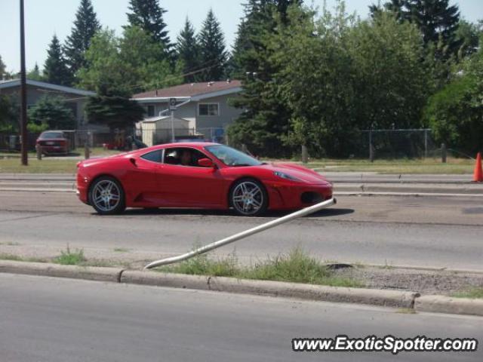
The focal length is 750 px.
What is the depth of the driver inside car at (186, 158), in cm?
1353.1
